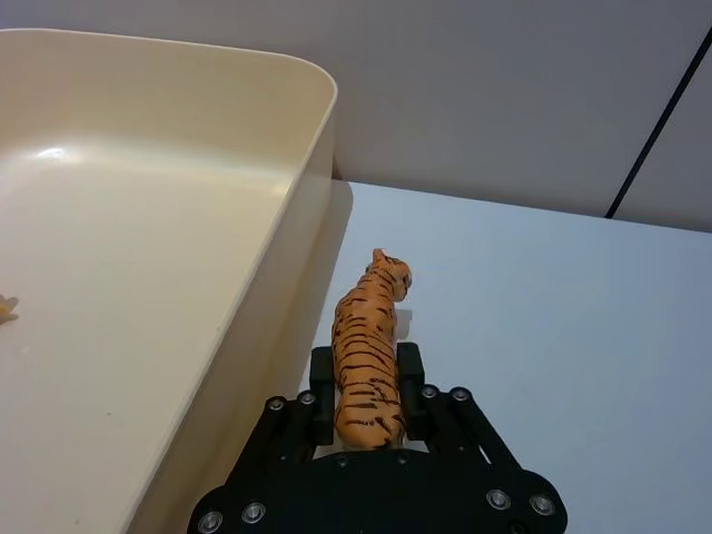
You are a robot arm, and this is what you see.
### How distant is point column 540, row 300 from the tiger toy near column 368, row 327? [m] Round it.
approximately 0.12 m

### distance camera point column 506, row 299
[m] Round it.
approximately 0.24 m

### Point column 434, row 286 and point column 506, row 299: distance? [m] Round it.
approximately 0.04 m

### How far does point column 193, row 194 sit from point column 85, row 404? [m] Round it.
approximately 0.14 m

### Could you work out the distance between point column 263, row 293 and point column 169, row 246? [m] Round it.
approximately 0.13 m

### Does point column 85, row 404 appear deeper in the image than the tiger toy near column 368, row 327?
yep

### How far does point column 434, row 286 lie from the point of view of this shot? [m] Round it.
approximately 0.25 m

